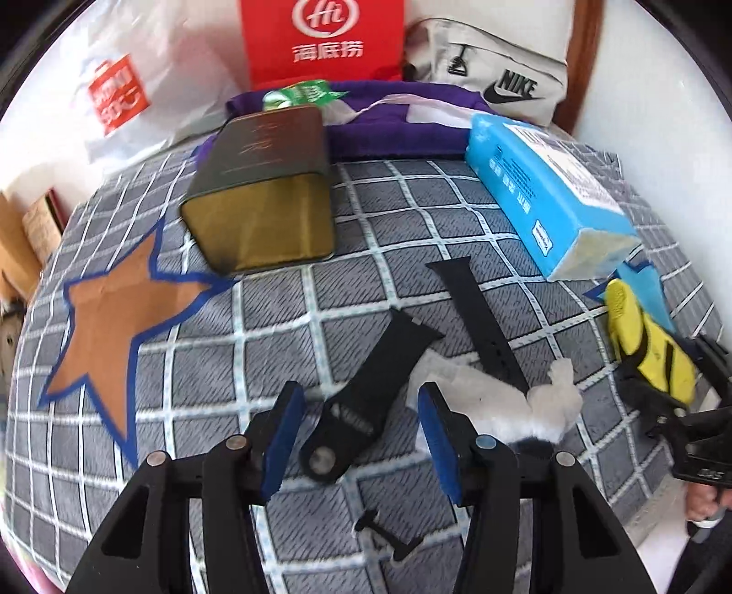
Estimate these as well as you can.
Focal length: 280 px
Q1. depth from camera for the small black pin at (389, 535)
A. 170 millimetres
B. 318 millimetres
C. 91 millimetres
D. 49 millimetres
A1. C

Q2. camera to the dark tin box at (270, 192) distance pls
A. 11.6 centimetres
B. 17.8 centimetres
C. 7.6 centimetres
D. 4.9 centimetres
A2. A

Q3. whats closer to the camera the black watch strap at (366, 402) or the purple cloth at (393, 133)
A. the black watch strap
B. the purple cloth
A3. A

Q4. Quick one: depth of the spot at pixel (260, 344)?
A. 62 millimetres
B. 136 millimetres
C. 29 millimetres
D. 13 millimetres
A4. B

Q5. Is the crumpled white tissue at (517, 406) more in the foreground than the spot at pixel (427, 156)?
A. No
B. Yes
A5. B

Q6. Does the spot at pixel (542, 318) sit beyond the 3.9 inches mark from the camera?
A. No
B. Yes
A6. B

